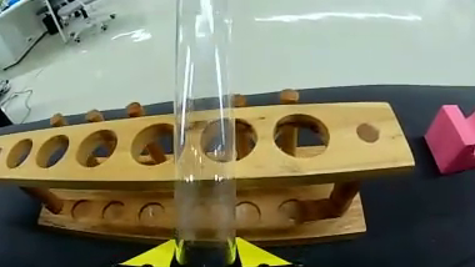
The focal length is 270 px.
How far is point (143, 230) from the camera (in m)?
0.160
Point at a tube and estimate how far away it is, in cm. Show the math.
Pixel: (203, 97)
Opposite edges: (176, 210), (234, 209)
Span in pixels = √((234 − 176)² + (210 − 209)²) = 58 px
Real span ≈ 1.9 cm
Distance from the camera = focal length × real span / span in pixels = 270 × 1.9 / 58 = 8.8 cm
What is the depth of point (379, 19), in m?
1.863
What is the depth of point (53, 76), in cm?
203.9
